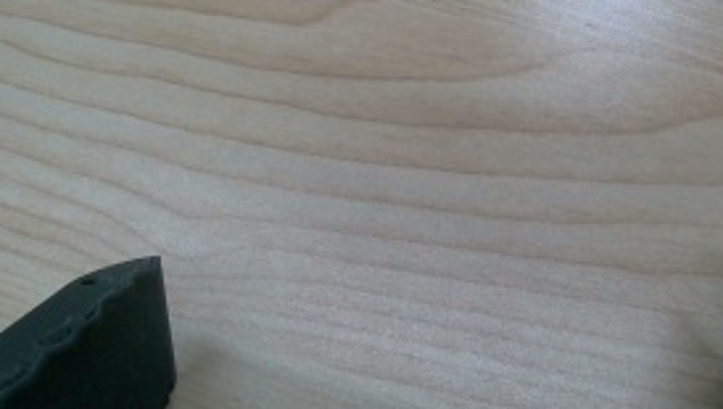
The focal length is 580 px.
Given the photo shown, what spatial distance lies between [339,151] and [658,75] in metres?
0.073

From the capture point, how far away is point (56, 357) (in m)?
0.062

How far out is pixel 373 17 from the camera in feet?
0.452

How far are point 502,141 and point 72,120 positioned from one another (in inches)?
3.59

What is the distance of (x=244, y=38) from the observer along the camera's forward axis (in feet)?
0.449

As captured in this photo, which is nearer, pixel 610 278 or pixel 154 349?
pixel 154 349

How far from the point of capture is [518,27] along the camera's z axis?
0.438 feet

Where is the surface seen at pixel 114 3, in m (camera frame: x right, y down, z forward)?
(-0.059, -0.048, 0.146)

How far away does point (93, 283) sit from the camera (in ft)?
0.248

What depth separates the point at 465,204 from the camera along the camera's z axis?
4.36 inches

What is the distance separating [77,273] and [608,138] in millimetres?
107

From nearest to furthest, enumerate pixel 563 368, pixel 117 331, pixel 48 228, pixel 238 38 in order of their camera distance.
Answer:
pixel 117 331
pixel 563 368
pixel 48 228
pixel 238 38

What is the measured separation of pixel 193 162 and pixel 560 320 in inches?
3.07

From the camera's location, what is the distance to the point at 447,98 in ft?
0.407

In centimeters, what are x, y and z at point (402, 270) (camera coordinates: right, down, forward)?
(0.8, 1.2, 10.5)

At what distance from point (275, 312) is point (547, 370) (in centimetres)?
4.8

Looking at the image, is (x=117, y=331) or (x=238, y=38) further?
(x=238, y=38)

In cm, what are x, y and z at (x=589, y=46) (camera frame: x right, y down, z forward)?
(5.2, -3.6, 12.9)

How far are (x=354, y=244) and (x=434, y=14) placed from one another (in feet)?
0.205

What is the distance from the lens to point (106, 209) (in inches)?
4.55

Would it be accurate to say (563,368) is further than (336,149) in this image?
No

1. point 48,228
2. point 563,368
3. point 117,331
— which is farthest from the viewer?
point 48,228

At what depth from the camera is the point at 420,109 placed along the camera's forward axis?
123 millimetres
